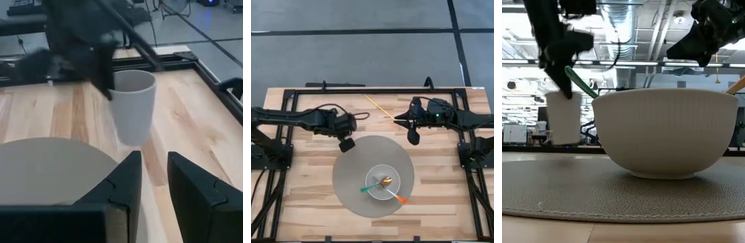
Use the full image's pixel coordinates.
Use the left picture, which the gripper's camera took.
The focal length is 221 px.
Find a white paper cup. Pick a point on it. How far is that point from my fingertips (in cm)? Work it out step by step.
Where the fingertips would meet: at (155, 159), depth ≈ 10.9 cm
White paper cup: at (134, 108), depth ≈ 33.2 cm
Forward = object depth - fingertip depth = 33.2 - 10.9 = 22.3 cm
Right of the fingertips ≈ -1.1 cm
Down from the fingertips ≈ -3.9 cm
Total distance = sqrt(forward^2 + right^2 + down^2) = sqrt(22.3^2 + (-1.1)^2 + (-3.9)^2) = 22.7 cm
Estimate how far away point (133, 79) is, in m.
0.394
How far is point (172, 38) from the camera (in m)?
3.169
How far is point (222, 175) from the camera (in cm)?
36.6
